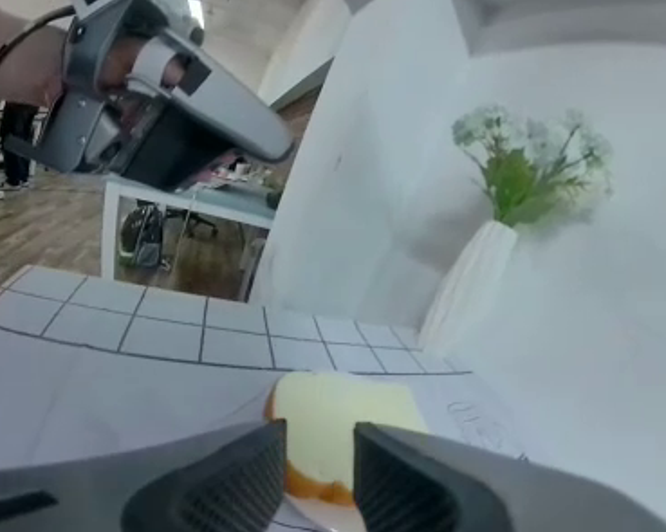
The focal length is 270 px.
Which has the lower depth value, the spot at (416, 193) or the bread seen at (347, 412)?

the bread seen at (347, 412)

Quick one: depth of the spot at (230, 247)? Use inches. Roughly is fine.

96 inches

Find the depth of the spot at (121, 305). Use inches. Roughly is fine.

9 inches

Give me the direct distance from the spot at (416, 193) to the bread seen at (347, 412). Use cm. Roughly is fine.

52 centimetres

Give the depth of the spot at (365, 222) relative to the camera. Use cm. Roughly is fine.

61 centimetres

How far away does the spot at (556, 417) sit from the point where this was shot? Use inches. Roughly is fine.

10 inches

